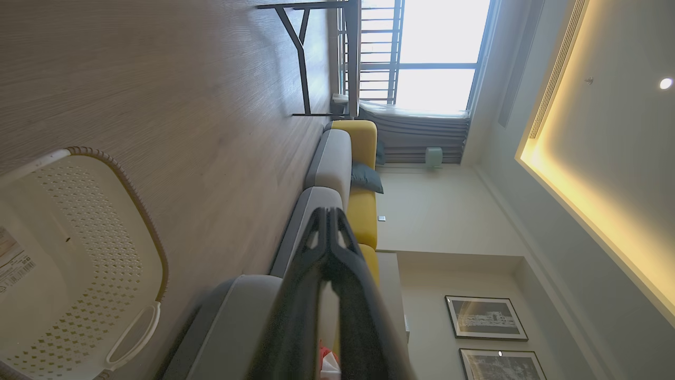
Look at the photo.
Input: I'd like the distance from the camera to the spot at pixel (519, 188). (Unit: meters) Roughly is fine.
Output: 3.0 m
Input: I'd like the distance from the camera to the spot at pixel (205, 34). (Unit: meters) Roughly is fine.
Output: 0.8 m
Input: I'd like the distance from the camera to the spot at pixel (285, 238). (Unit: meters) Roughly is fine.
Output: 1.5 m
Input: I'd like the distance from the camera to the spot at pixel (410, 246). (Unit: meters) Roughly is fine.
Output: 2.7 m
Input: I'd like the distance from the camera to the spot at pixel (301, 59). (Unit: meters) Roughly is fine.
Output: 1.6 m
Input: I'd like the distance from the camera to the spot at pixel (130, 87). (Unit: meters) Roughly is fine.
Output: 0.6 m
Input: Estimate the distance from the camera to the spot at pixel (262, 225). (Unit: meters) Roughly is fine.
Output: 1.3 m
Input: How far does the spot at pixel (285, 238) sit from the spot at pixel (130, 87)? (Unit: meters) Roughly is fine.
Output: 1.1 m
